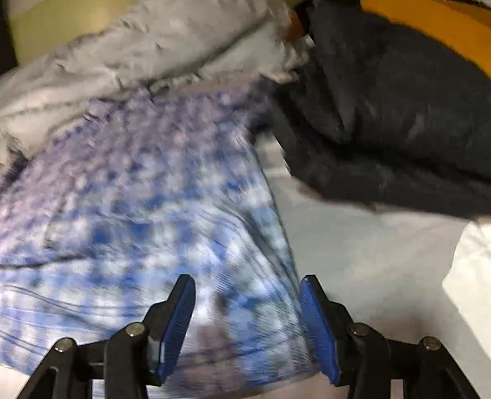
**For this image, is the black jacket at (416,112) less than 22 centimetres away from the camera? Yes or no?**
yes

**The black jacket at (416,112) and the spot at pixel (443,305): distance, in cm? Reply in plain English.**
Somewhere around 12.8 centimetres.

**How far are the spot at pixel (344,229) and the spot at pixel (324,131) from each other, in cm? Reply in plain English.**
Close to 7.4 centimetres.

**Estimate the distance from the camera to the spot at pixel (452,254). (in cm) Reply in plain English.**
13.8 centimetres from the camera.

